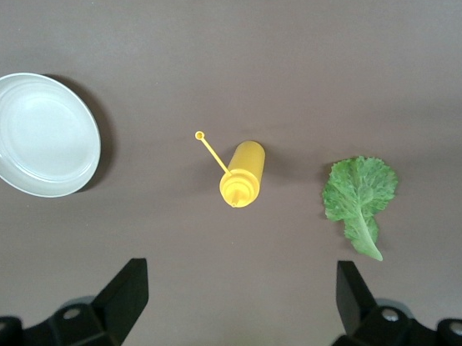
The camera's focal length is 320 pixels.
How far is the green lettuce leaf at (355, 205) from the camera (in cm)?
52.0
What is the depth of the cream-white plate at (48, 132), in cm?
52.4
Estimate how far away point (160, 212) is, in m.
0.548
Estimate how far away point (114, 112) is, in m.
0.504
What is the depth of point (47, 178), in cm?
53.4
